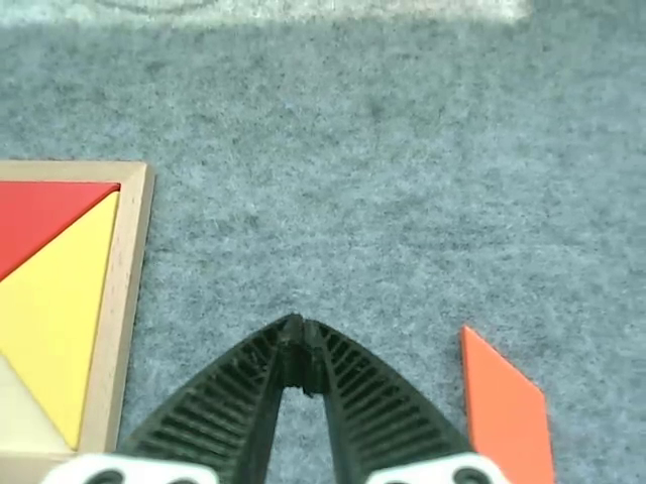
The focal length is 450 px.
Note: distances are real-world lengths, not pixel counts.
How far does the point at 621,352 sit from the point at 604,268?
31 mm

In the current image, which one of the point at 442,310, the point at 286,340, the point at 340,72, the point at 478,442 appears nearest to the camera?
the point at 286,340

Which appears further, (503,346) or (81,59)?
(81,59)

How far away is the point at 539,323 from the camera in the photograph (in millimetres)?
170

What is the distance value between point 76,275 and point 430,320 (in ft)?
0.440

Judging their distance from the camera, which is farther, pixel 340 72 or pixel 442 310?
pixel 340 72

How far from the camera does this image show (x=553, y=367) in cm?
16.5

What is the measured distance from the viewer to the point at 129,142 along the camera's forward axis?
195mm

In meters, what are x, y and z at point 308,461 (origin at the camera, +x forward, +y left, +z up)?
(0.160, 0.010, -0.077)

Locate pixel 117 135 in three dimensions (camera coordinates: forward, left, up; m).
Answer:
(0.196, 0.094, 0.046)

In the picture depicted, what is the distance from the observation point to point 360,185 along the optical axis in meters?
0.186

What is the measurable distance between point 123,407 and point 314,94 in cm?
14.6

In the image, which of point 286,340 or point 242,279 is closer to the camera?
point 286,340

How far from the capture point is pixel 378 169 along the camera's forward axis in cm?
18.8

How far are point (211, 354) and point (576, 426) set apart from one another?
13.3 cm

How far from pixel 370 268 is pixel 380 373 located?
8.0cm

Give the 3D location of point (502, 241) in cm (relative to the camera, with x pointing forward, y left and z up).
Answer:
(17.9, -6.5, 0.0)

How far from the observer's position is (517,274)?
0.175 metres

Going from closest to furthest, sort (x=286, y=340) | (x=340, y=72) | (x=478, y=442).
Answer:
(x=286, y=340) → (x=478, y=442) → (x=340, y=72)

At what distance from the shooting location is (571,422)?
0.160 meters

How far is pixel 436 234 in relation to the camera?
180 mm

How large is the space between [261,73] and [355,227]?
0.271 ft

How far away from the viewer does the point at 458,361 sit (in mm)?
167
